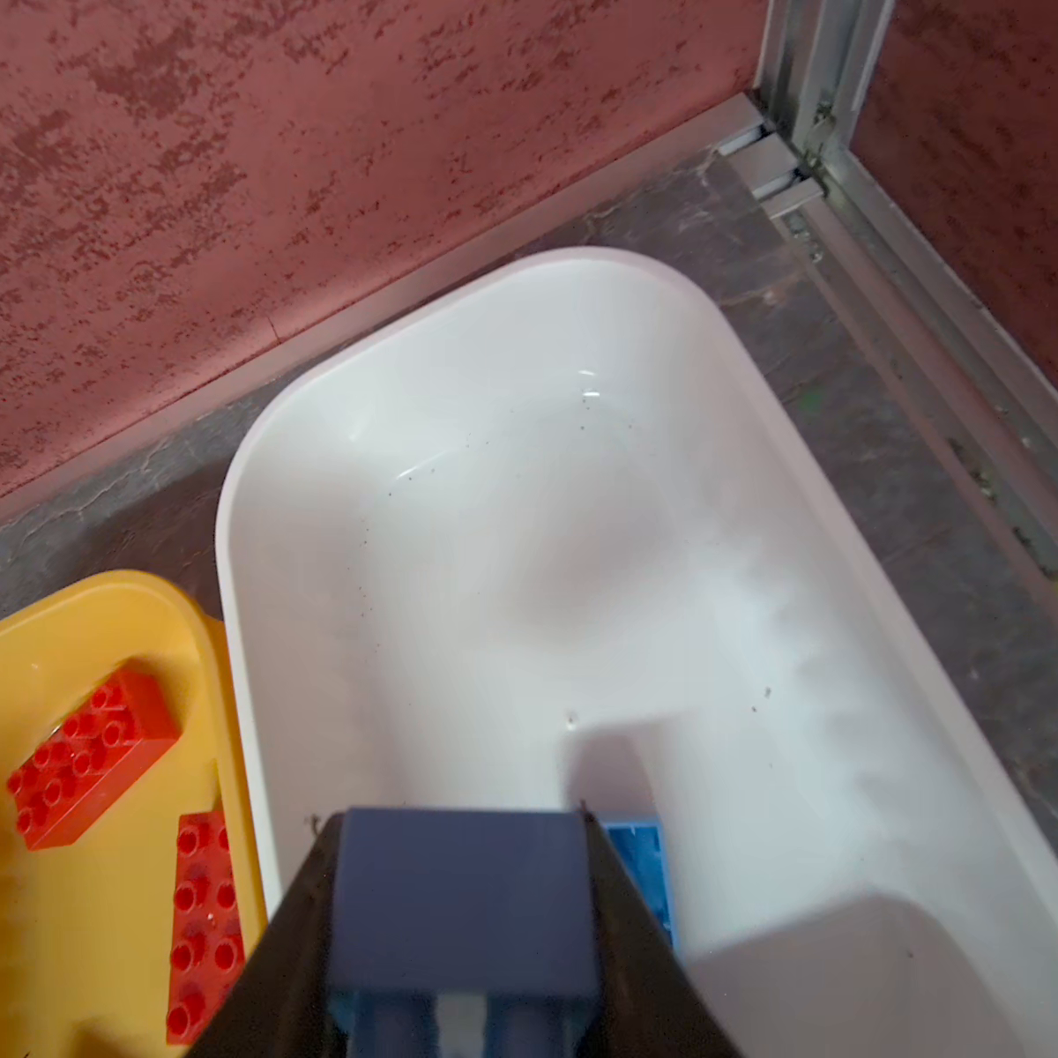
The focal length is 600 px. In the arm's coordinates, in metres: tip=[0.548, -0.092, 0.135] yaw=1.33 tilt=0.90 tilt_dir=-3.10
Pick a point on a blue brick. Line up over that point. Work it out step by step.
Blue brick: pixel (459, 889)
Where the gripper would land: (441, 853)
Error right in the image ≈ 0.011 m
Error up in the image ≈ 0.000 m
Image right, in the arm's axes = (cos(yaw), sin(yaw)) = (cos(1.33), sin(1.33)) = (0.238, 0.971)
Image up, in the arm's axes = (-sin(yaw), cos(yaw)) = (-0.971, 0.238)
Move = error right · image right + error up · image up = 0.011 · (0.238, 0.971) + 0.000 · (-0.971, 0.238) = (0.003, 0.011) m
Goal = tip + move = (0.548, -0.092) + (0.003, 0.011) = (0.551, -0.081) m
Length of the move = √(0.003² + 0.011²) = 0.011 m
Lined up before moving (within 0.02 m)? 0.011 < 0.02, so yes
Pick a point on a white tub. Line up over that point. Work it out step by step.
White tub: pixel (527, 549)
Where the gripper would land: (441, 853)
Error right in the image ≈ -0.004 m
Error up in the image ≈ 0.083 m
Image right, in the arm's axes = (cos(yaw), sin(yaw)) = (cos(1.33), sin(1.33)) = (0.238, 0.971)
Image up, in the arm's axes = (-sin(yaw), cos(yaw)) = (-0.971, 0.238)
Move = error right · image right + error up · image up = -0.004 · (0.238, 0.971) + 0.083 · (-0.971, 0.238) = (-0.082, 0.016) m
Goal = tip + move = (0.548, -0.092) + (-0.082, 0.016) = (0.466, -0.076) m
Length of the move = √((-0.082)² + 0.016²) = 0.084 m
Lined up before moving (within 0.02 m)? 0.084 ≥ 0.02, so no
